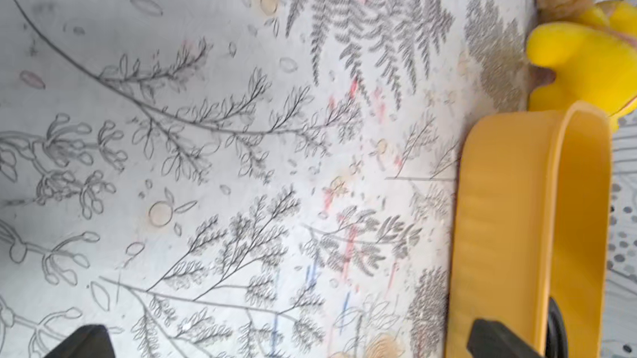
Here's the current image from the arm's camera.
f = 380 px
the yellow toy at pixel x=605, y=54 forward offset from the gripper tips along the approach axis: 0.249 m
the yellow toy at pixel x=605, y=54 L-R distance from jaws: Right: 0.272 m
